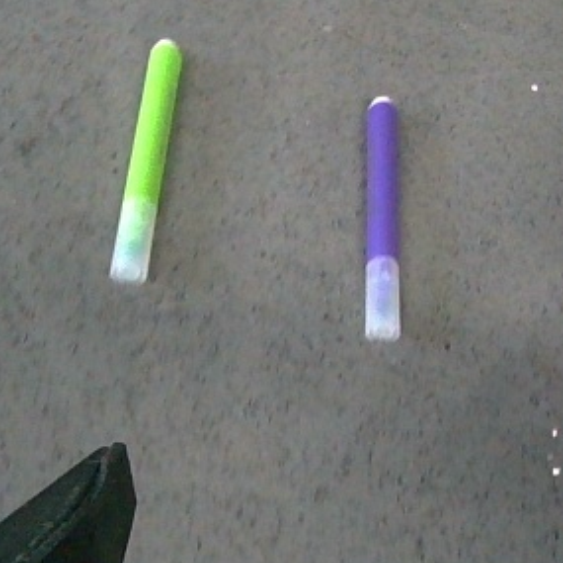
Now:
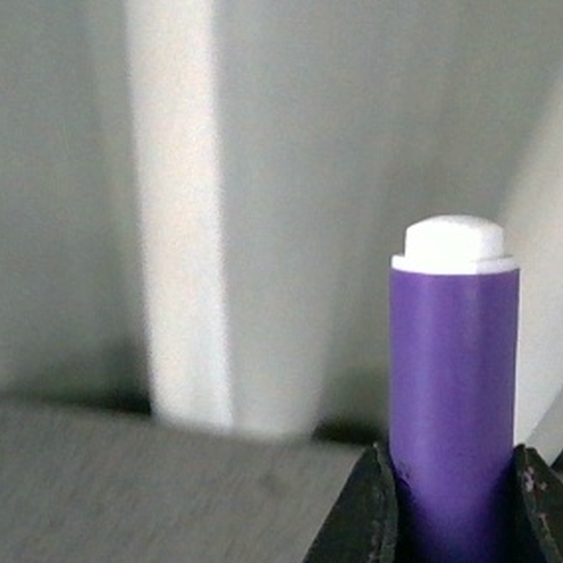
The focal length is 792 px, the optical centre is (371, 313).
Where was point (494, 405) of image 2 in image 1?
moved
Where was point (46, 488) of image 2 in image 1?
out of view
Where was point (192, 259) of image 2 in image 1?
out of view
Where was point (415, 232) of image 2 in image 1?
out of view
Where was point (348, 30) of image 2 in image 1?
out of view
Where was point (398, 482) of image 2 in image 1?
on the gripper
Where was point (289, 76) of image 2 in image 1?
out of view
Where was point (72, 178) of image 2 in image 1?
out of view
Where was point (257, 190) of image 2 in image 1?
out of view
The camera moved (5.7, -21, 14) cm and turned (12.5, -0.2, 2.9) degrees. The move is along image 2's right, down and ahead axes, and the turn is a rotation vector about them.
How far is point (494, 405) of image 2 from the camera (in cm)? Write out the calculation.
Same point in image 1: it moved, so can't triangulate
Depth by eye ≈ 9.0 cm
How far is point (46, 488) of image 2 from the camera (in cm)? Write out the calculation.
Same point in image 1: out of view, so can't triangulate
Depth by eye ≈ 35.6 cm
